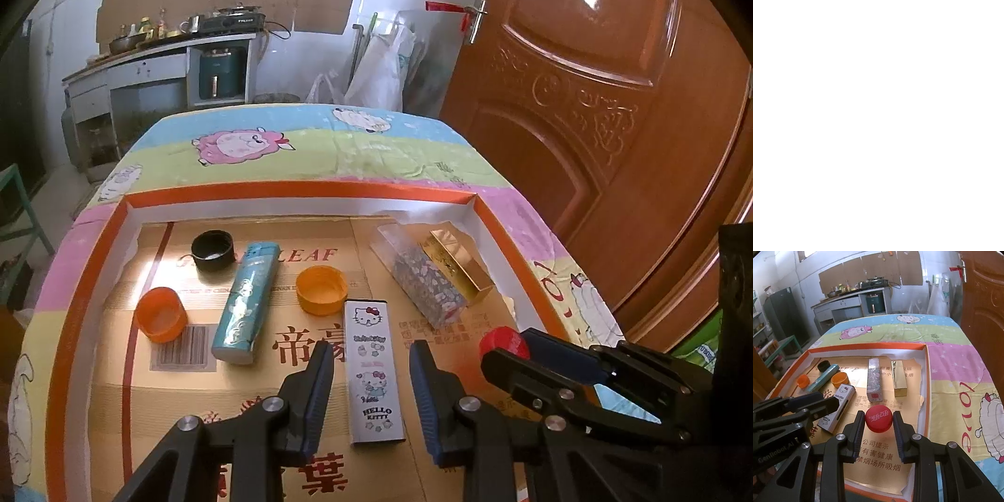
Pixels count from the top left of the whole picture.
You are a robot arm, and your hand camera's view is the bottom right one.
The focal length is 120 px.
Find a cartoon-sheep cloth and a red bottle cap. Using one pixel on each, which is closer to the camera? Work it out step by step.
Cartoon-sheep cloth: pixel (959, 366), depth ~ 19.1 cm
Red bottle cap: pixel (879, 421), depth ~ 11.6 cm
Comparison: 11.6 < 19.1
Answer: red bottle cap
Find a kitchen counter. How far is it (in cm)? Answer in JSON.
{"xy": [853, 303], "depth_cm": 131.2}
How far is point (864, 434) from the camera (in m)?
0.139
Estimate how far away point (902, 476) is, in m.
0.098
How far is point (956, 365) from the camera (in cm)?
19.6
